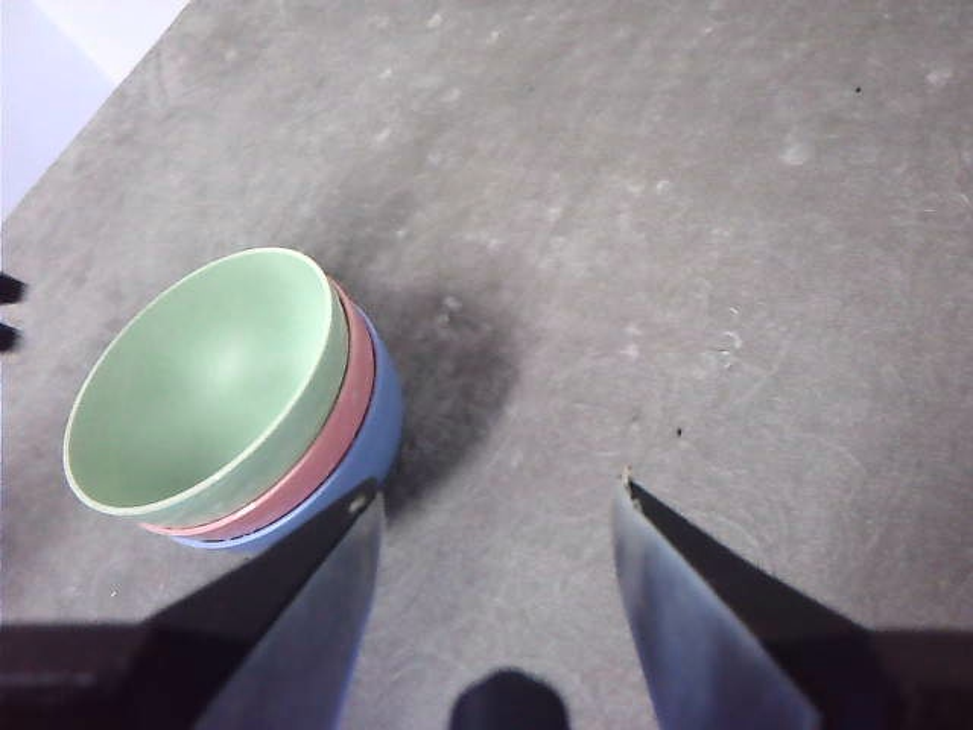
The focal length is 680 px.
The blue bowl at x=370, y=457 vs. the green bowl at x=210, y=394: which is closer to the gripper fingertips?
the blue bowl

Which 3D move takes the red bowl at x=339, y=432 to the blue bowl at x=370, y=457, stated as camera left/right, up/down and forward/back distances?
right 1.0 cm, down 1.4 cm, forward 2.1 cm

